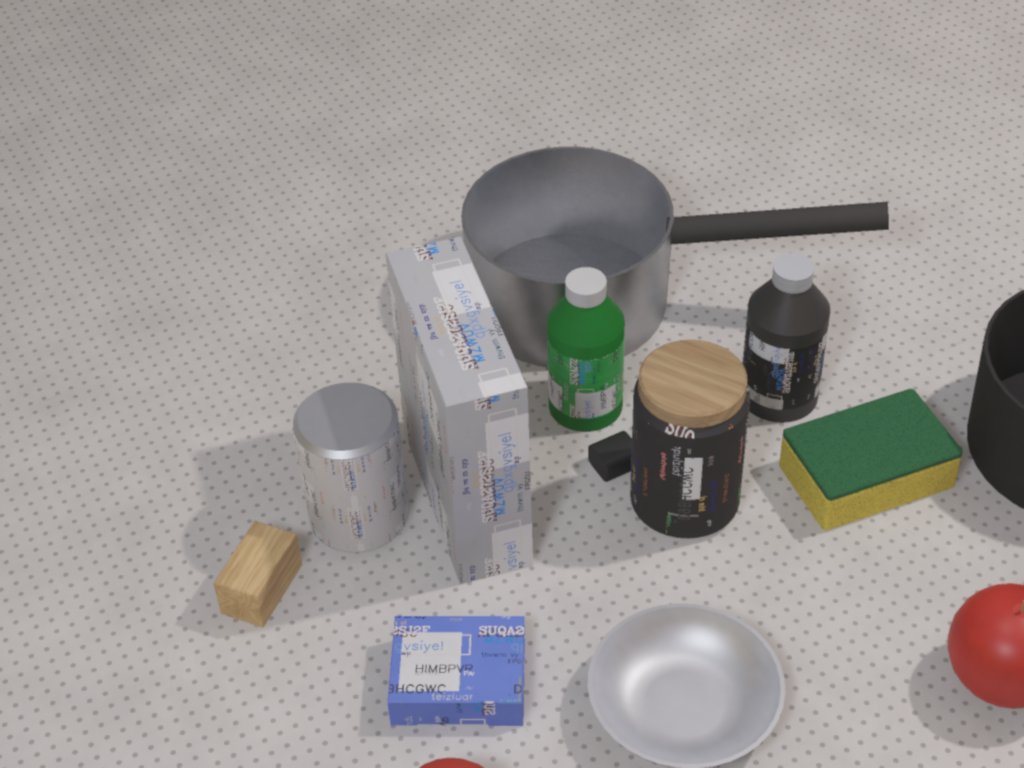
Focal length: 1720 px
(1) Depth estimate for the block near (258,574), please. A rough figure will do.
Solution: 120 centimetres
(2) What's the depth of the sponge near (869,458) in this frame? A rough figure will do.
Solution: 126 centimetres
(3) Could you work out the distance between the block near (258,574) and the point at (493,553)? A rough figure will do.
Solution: 17 centimetres
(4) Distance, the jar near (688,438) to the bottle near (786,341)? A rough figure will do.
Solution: 15 centimetres
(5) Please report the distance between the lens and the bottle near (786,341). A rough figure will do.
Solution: 128 centimetres
